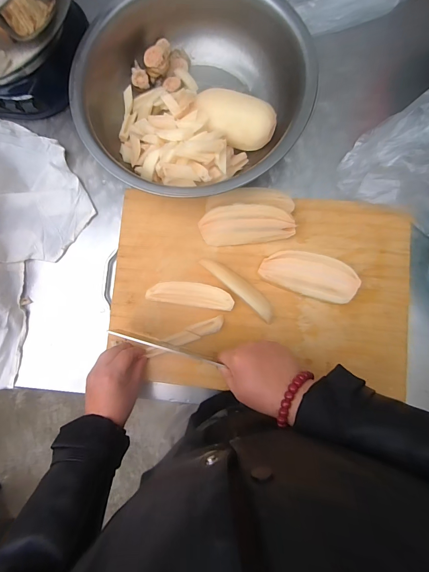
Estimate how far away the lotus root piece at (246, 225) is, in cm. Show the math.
Edge pixels: (199, 228), (294, 219)
Physical size ≈ 15.1 cm
Size in the image = √((294 - 199)² + (228 - 219)²) = 95 px
Focal length ≈ 310 px
Distance from the camera = focal length × physical size / size in the image = 310 × 15.1 / 95 = 49.3 cm
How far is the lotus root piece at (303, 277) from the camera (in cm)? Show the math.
Edge pixels: (262, 260), (359, 289)
Physical size ≈ 15.9 cm
Size in the image = √((359 - 262)² + (289 - 260)²) = 101 px
Distance from the camera = focal length × physical size / size in the image = 310 × 15.9 / 101 = 48.8 cm
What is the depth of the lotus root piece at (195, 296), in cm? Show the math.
Edge pixels: (147, 289), (234, 301)
Physical size ≈ 14.4 cm
Size in the image = √((234 - 147)² + (301 - 289)²) = 88 px
Distance from the camera = focal length × physical size / size in the image = 310 × 14.4 / 88 = 50.7 cm
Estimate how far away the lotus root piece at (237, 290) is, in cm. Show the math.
Edge pixels: (202, 259), (272, 320)
Physical size ≈ 14.9 cm
Size in the image = √((272 - 202)² + (320 - 259)²) = 93 px
Distance from the camera = focal length × physical size / size in the image = 310 × 14.9 / 93 = 49.7 cm
